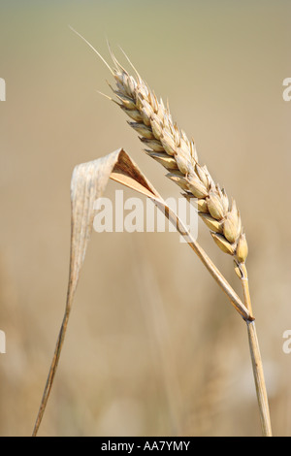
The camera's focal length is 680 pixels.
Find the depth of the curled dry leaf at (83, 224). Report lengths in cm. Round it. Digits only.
26

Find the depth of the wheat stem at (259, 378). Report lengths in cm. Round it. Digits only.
26

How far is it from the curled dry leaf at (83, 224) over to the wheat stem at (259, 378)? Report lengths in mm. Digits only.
90

